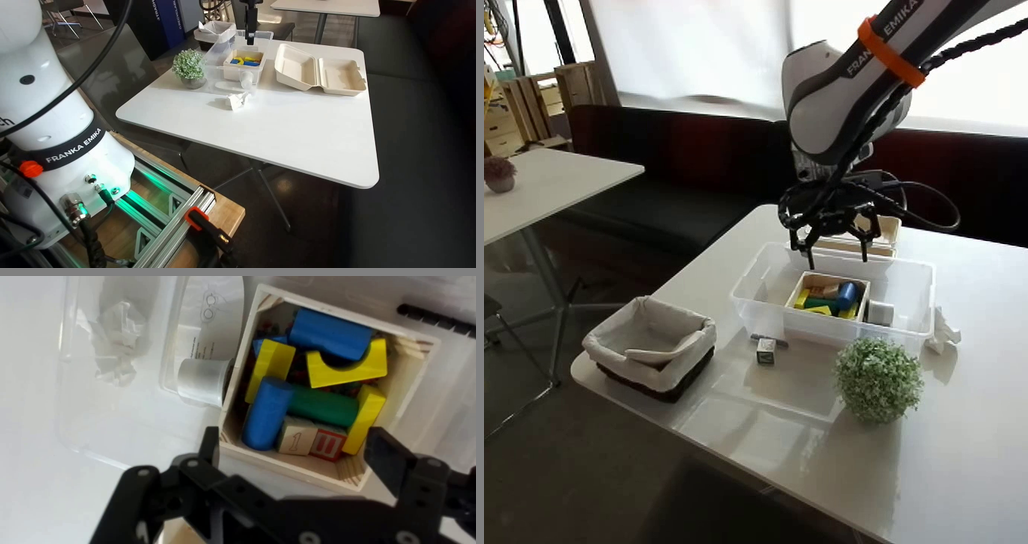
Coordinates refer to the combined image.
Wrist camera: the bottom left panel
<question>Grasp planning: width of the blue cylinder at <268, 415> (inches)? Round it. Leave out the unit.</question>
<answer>1</answer>
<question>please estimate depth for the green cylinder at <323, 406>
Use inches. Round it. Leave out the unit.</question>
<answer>10</answer>
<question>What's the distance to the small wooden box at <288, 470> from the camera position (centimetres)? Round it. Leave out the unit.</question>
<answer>24</answer>
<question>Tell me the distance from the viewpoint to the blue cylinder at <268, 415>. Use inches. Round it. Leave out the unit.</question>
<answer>9</answer>
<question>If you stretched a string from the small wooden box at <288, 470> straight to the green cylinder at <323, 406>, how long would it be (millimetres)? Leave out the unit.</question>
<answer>64</answer>
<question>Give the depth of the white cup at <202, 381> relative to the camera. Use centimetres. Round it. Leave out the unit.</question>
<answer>24</answer>
